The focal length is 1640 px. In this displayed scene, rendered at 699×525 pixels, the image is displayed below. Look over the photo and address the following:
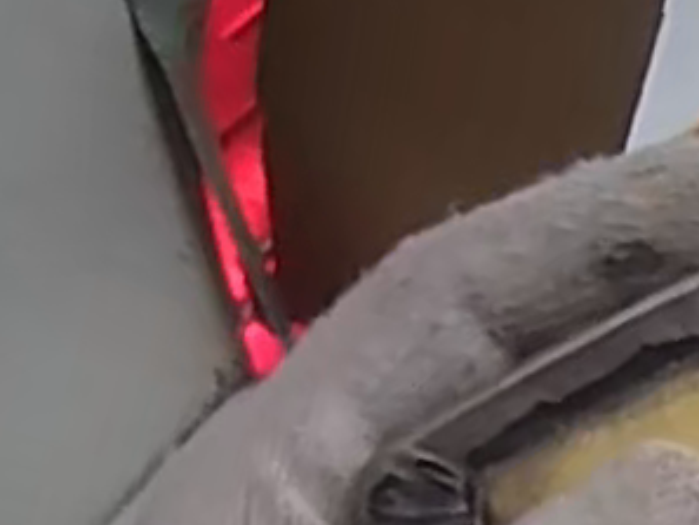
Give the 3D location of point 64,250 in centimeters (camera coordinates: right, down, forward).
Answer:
(-7.8, -0.4, 47.3)

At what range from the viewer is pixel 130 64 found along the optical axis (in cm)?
46.7

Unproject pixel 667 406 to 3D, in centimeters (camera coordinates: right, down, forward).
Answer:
(4.2, 1.9, 21.8)

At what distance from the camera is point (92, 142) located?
0.467m

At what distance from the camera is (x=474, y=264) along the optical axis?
9.01 inches

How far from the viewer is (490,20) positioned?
449 millimetres

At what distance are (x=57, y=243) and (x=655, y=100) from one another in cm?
17.1

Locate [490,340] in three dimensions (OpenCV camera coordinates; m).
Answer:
(0.020, 0.011, 0.230)

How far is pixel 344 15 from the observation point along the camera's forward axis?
48.1 centimetres

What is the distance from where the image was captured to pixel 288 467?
22.6 centimetres

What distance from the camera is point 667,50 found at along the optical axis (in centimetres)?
44.0

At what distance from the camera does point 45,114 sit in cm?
45.1

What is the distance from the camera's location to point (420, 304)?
0.230m
